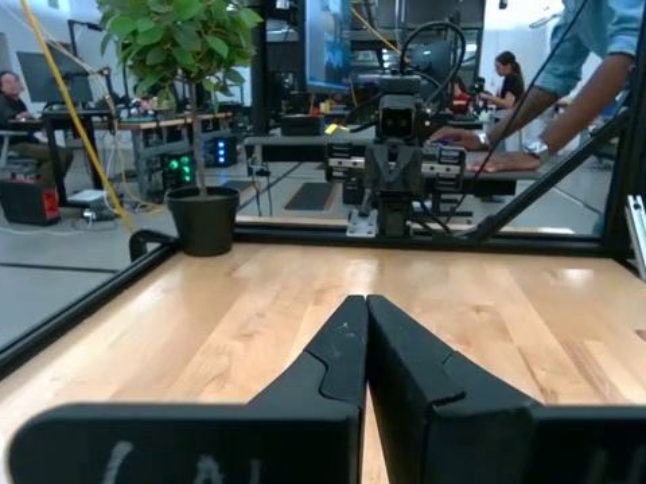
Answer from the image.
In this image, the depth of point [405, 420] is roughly 7.5 cm.
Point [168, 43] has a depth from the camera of 57.5 cm.
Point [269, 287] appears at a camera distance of 60.5 cm.
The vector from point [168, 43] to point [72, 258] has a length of 308.4 cm.
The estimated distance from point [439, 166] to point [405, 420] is 53.6 cm.
